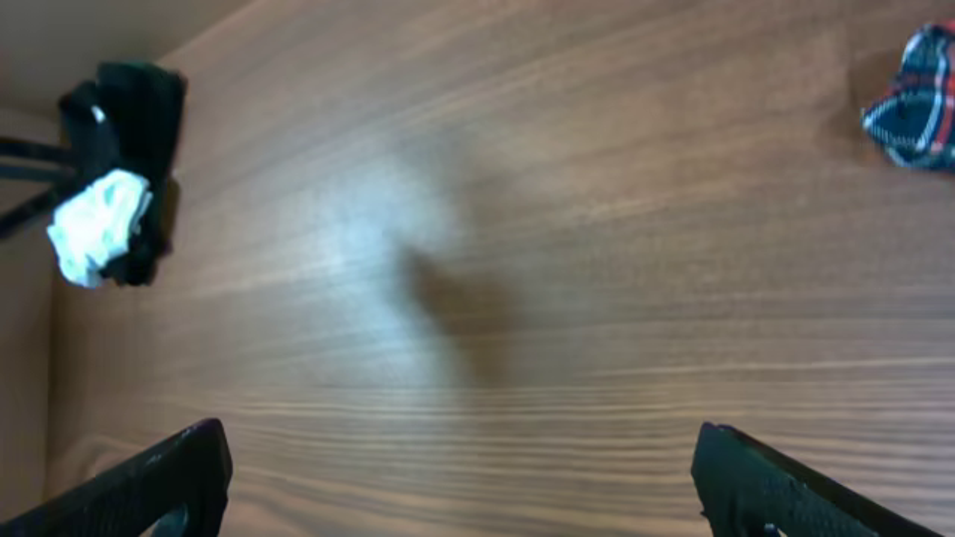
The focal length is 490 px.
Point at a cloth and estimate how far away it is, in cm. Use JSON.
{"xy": [91, 231], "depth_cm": 63.8}
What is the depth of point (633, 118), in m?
0.379
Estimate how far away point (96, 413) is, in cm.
71.0
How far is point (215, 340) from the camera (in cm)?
59.5
